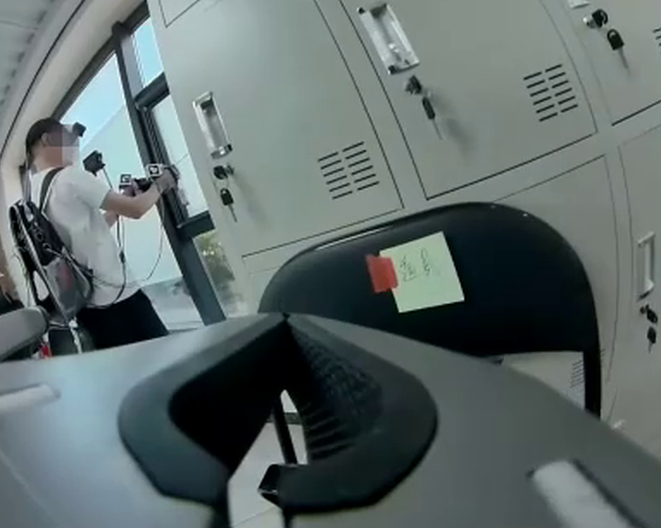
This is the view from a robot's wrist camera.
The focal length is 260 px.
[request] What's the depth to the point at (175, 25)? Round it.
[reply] 27 cm.
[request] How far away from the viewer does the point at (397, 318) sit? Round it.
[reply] 32 cm.
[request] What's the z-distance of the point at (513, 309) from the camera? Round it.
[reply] 27 cm.
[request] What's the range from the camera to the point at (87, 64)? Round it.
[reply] 107 cm.
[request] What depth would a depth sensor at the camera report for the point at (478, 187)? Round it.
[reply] 30 cm.
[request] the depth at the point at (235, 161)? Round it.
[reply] 35 cm.
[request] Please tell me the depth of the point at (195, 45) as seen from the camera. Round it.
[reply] 28 cm.
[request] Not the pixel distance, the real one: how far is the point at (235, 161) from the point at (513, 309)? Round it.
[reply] 40 cm.
